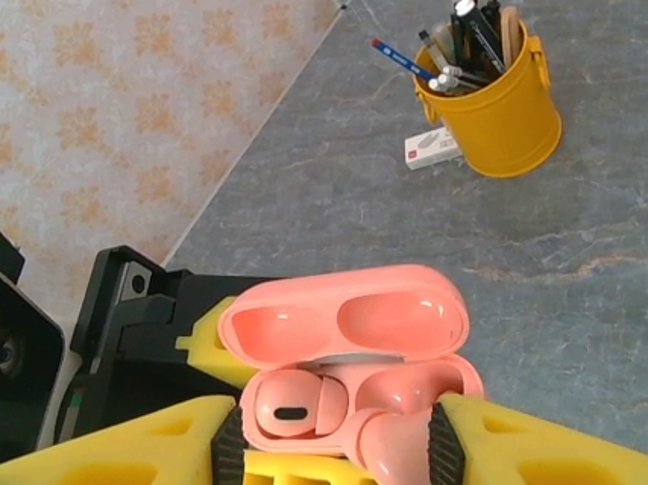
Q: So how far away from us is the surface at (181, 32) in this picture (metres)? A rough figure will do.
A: 0.73 m
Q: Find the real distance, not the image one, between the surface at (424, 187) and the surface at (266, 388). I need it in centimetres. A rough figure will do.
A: 45 cm
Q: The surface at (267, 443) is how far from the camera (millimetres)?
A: 144 mm
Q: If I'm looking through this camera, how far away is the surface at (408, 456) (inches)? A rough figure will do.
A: 5 in
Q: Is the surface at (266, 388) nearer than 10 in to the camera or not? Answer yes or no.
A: yes
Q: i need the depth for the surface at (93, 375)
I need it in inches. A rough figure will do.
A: 7 in
